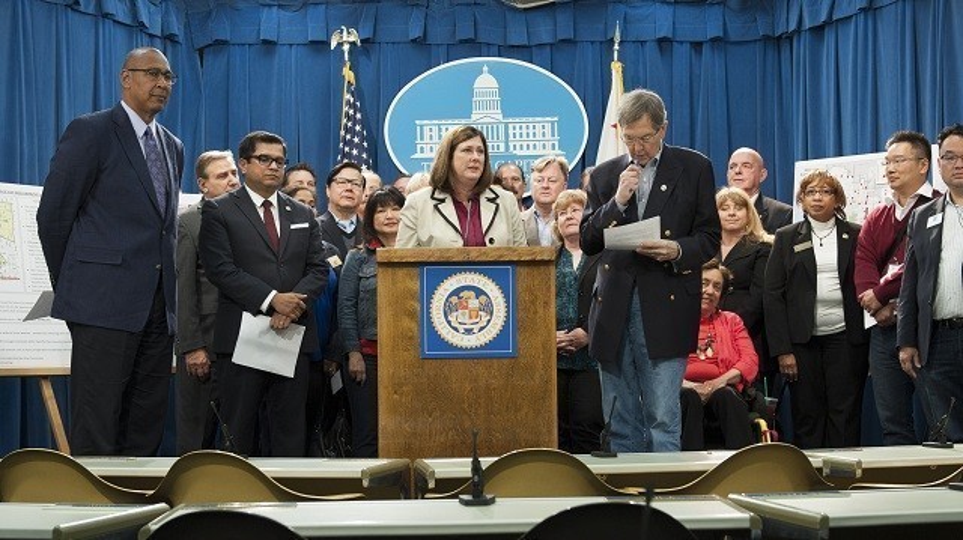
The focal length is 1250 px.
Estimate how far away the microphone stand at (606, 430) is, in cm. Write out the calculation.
Endpoints: (613, 396), (612, 457)
True size ≈ 17.5 cm
Size in pixels = √((613 − 612)² + (457 − 396)²) = 61 px
Distance from the camera = focal length × true size ÷ size in pixels = 1250 × 17.5 ÷ 61 = 358.6 cm
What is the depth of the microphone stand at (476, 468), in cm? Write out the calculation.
Endpoints: (471, 431), (490, 505)
True size ≈ 14.7 cm
Size in pixels = √((490 − 471)² + (505 − 431)²) = 76 px
Distance from the camera = focal length × true size ÷ size in pixels = 1250 × 14.7 ÷ 76 = 241.8 cm
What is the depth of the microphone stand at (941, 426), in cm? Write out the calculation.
Endpoints: (953, 397), (922, 446)
True size ≈ 18.1 cm
Size in pixels = √((953 − 922)² + (446 − 397)²) = 58 px
Distance from the camera = focal length × true size ÷ size in pixels = 1250 × 18.1 ÷ 58 = 390.1 cm
